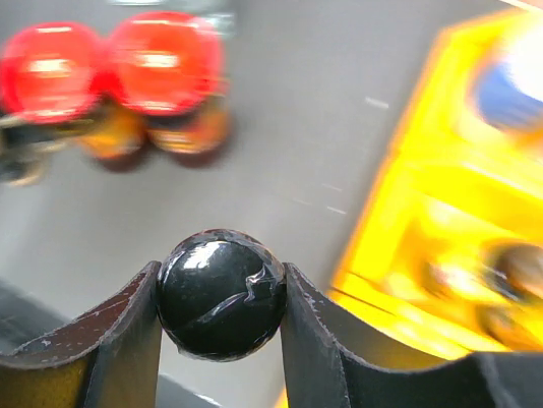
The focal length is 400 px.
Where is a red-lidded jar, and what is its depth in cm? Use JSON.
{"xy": [47, 75], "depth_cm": 24.3}
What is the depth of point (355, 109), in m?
0.364
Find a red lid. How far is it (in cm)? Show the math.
Position in the image: (165, 53)
Opposite edges: (165, 11), (165, 114)
Size in pixels = 114 - 11 = 103 px
Physical size: about 6.5 cm
Distance from the camera = focal length * physical size / size in pixels = 400 * 6.5 / 103 = 25.2 cm
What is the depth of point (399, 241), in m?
0.338
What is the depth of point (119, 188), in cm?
37.0
